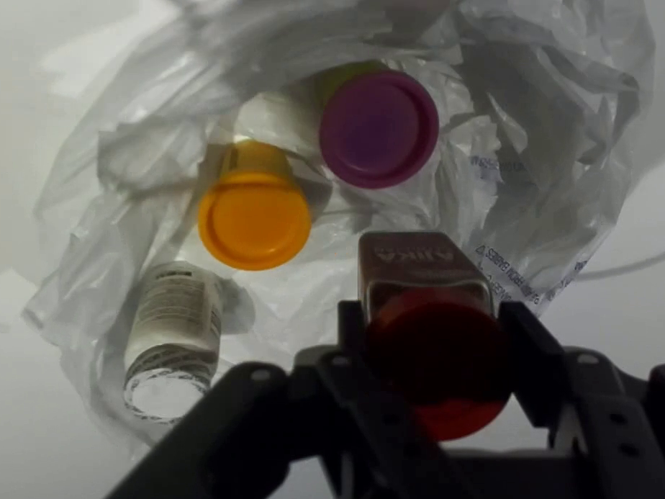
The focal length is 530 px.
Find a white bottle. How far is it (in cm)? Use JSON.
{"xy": [173, 343], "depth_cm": 25.5}
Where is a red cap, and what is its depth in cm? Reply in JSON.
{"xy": [438, 356], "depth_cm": 14.8}
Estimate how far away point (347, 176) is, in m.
0.232
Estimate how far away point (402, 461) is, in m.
0.086
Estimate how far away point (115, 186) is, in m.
0.221
